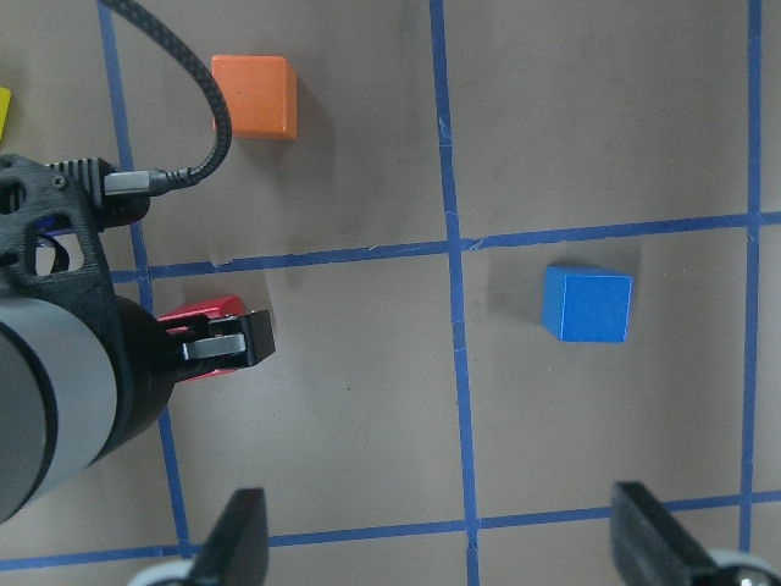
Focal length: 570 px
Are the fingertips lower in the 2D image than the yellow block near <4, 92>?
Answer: Yes.
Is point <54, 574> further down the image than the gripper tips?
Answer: Yes.
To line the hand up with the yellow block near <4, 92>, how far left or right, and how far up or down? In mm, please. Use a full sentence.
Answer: The lateral and vertical move bringing the gripper in line with the yellow block near <4, 92> is 298 millimeters left and 176 millimeters up.
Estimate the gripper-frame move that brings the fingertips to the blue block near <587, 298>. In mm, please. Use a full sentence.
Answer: The arm brings its fingertips to the blue block near <587, 298> by translating the gripper 125 millimeters right, 27 millimeters up and 247 millimeters forward.
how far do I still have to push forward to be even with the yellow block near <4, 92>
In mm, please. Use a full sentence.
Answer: Only counting the approach direction, the yellow block near <4, 92> is forward of the fingertip plane by 273 millimeters.
